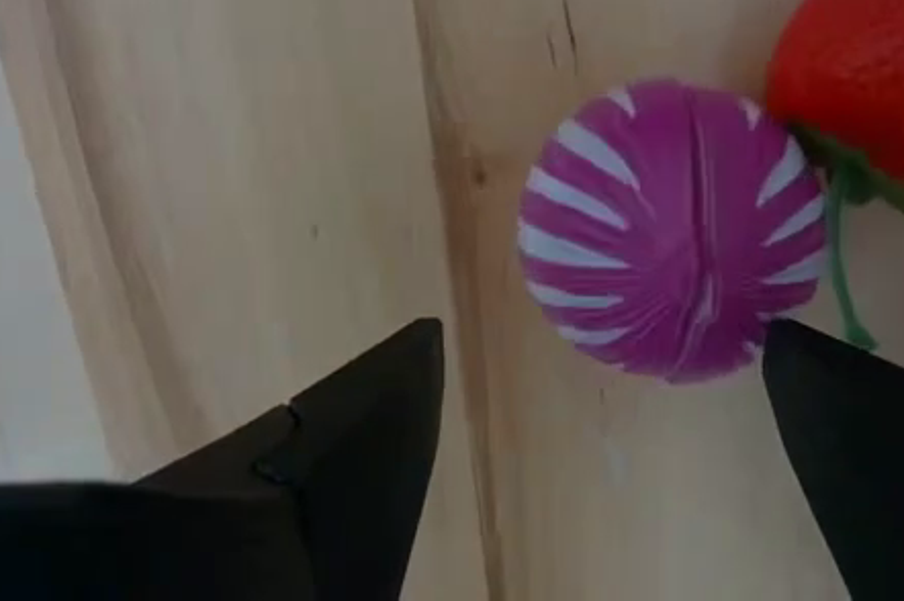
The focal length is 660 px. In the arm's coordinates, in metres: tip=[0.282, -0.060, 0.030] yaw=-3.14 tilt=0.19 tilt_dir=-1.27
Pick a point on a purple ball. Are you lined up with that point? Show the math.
Purple ball: at (671, 232)
Where the gripper would land: (607, 346)
Offset right in the picture ≈ 0.010 m
Offset up in the picture ≈ 0.020 m
Picture right, in the arm's axes = (cos(yaw), sin(yaw)) = (cos(-3.14), sin(-3.14)) = (-1.000, -0.002)
Picture up, in the arm's axes = (-sin(yaw), cos(yaw)) = (0.002, -1.000)
Move = offset right * picture right + offset up * picture up = 0.010 * (-1.000, -0.002) + 0.020 * (0.002, -1.000) = (-0.010, -0.020) m
Goal = tip + move = (0.282, -0.060) + (-0.010, -0.020) = (0.272, -0.080) m
Length of the move = sqrt((-0.010)^2 + (-0.020)^2) = 0.022 m
Lined up (within 0.02 m)? 0.022 >= 0.02, so no
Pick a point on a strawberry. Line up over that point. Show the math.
Strawberry: at (890, 66)
Where the gripper would land: (607, 346)
Offset right in the picture ≈ 0.046 m
Offset up in the picture ≈ 0.047 m
Picture right, in the arm's axes = (cos(yaw), sin(yaw)) = (cos(-3.14), sin(-3.14)) = (-1.000, -0.002)
Picture up, in the arm's axes = (-sin(yaw), cos(yaw)) = (0.002, -1.000)
Move = offset right * picture right + offset up * picture up = 0.046 * (-1.000, -0.002) + 0.047 * (0.002, -1.000) = (-0.046, -0.047) m
Goal = tip + move = (0.282, -0.060) + (-0.046, -0.047) = (0.236, -0.107) m
Length of the move = sqrt((-0.046)^2 + (-0.047)^2) = 0.066 m
Lined up already (within 0.02 m)? 0.066 >= 0.02, so no
